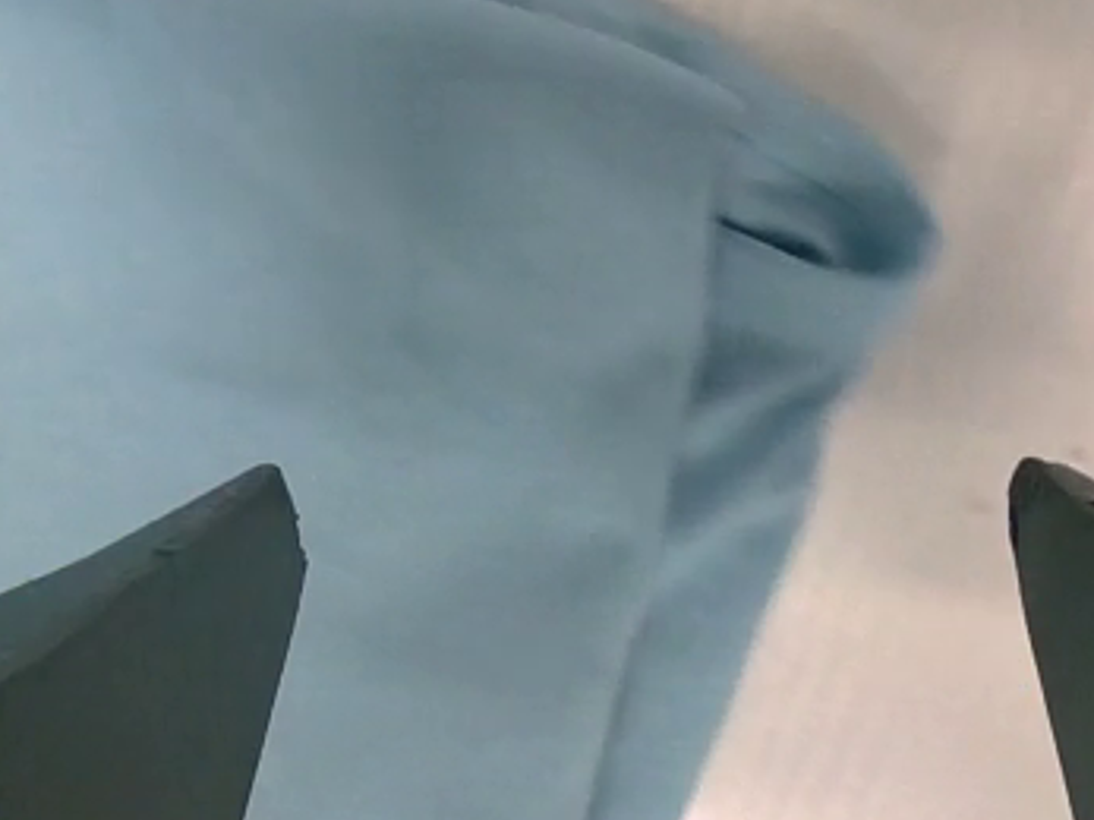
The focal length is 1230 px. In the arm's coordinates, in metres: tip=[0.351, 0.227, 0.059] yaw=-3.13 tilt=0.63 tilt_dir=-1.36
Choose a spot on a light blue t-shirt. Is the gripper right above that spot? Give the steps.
Light blue t-shirt: at (130, 238)
Spot straight below the gripper: (704, 384)
Gap right in the image ~ -0.095 m
Gap up in the image ~ 0.021 m
Image right, in the arm's axes = (cos(yaw), sin(yaw)) = (cos(-3.13), sin(-3.13)) = (-1.000, -0.012)
Image up, in the arm's axes = (-sin(yaw), cos(yaw)) = (0.012, -1.000)
Move = gap right * image right + gap up * image up = -0.095 * (-1.000, -0.012) + 0.021 * (0.012, -1.000) = (0.095, -0.020) m
Goal = tip + move = (0.351, 0.227) + (0.095, -0.020) = (0.446, 0.207) m
Distance to move = sqrt(0.095**2 + (-0.020)**2) = 0.097 m
Lined up (within 0.02 m)? 0.097 >= 0.02, so no
